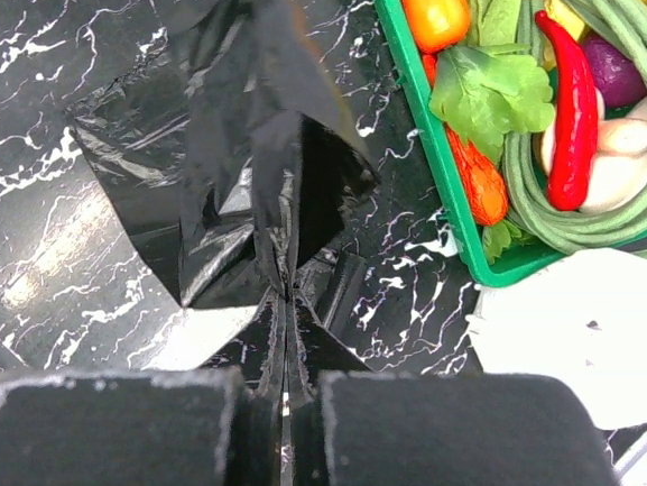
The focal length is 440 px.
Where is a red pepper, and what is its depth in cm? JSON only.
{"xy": [575, 122], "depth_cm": 32.7}
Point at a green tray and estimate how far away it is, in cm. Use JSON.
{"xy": [524, 260], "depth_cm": 34.5}
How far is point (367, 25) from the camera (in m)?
0.395
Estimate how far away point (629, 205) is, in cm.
31.9
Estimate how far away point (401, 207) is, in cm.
39.8
